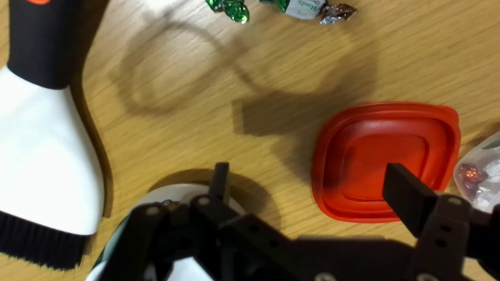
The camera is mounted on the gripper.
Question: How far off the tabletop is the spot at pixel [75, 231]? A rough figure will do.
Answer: 3 cm

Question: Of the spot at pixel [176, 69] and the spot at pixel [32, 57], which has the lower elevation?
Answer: the spot at pixel [176, 69]

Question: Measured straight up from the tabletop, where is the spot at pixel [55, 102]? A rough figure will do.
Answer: 2 cm

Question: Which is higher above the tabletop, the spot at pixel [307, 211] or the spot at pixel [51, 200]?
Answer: the spot at pixel [51, 200]

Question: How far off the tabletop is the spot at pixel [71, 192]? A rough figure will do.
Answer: 2 cm

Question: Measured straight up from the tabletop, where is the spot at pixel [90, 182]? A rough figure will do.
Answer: 2 cm

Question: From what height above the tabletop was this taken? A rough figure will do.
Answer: 20 cm

